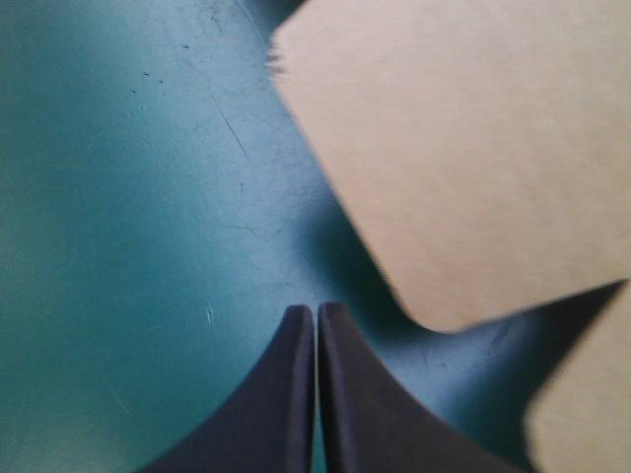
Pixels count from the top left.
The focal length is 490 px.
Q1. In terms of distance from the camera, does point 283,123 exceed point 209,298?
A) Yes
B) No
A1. A

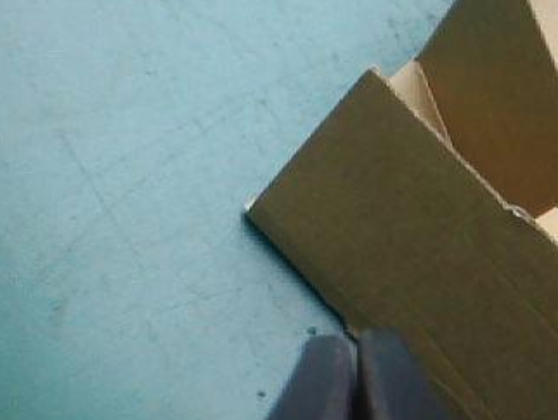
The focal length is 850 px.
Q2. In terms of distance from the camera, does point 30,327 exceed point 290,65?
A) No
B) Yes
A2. A

